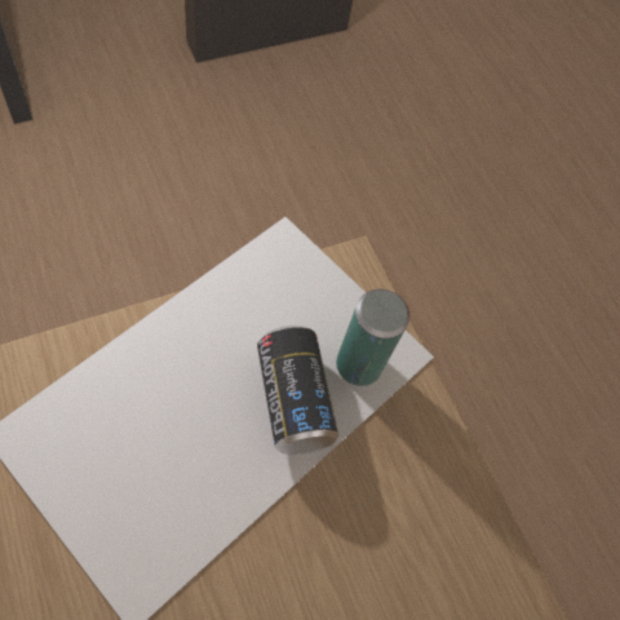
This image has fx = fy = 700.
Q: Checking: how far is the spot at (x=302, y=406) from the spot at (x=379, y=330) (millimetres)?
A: 109mm
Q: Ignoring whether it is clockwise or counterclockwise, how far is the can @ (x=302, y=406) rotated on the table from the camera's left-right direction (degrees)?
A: 79°
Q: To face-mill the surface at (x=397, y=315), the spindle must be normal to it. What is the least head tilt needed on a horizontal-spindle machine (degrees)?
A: 90°
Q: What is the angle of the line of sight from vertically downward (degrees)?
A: 28°
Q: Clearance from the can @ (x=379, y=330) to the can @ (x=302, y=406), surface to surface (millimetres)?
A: 21mm
